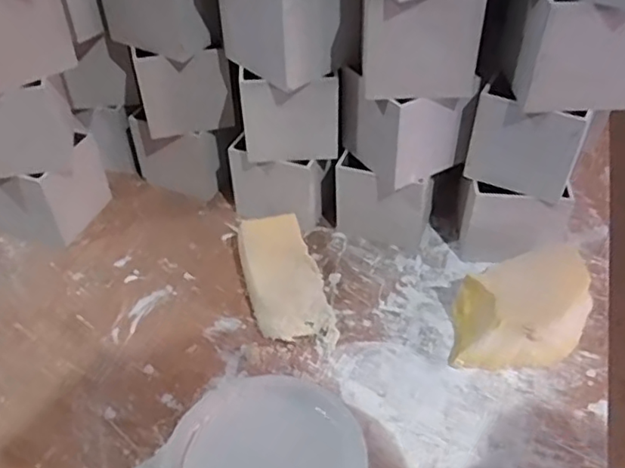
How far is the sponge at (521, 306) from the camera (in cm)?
64.9
